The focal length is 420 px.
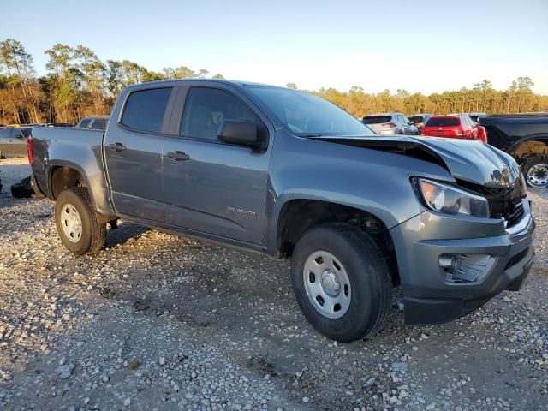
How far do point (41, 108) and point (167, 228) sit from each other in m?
60.5

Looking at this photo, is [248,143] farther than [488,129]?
No

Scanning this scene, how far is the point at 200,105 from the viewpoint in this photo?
389 cm

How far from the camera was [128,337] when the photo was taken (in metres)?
3.20

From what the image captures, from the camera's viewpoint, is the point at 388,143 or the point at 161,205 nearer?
the point at 388,143

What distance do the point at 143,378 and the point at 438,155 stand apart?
2346mm

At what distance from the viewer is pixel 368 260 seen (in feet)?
9.20

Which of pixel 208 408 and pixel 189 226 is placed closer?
pixel 208 408

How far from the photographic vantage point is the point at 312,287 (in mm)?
3201

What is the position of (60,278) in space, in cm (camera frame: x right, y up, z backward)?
(-224, -77, -443)

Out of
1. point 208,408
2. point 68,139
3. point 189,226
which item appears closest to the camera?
point 208,408

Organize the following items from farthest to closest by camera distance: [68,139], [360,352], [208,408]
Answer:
[68,139] > [360,352] > [208,408]

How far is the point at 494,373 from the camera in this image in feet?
8.94

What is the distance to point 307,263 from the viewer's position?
317 centimetres

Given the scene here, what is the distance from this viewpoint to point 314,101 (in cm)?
427

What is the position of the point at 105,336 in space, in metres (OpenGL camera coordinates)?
(-1.28, -1.00, -3.21)

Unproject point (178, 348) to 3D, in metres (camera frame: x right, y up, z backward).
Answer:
(-0.69, -1.04, -3.05)

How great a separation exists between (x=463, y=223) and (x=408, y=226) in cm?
32

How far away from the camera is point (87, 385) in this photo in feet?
8.64

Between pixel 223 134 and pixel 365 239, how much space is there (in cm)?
130

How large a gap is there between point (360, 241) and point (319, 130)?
46.7 inches

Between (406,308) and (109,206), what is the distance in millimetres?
3303

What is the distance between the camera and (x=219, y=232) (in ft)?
12.0
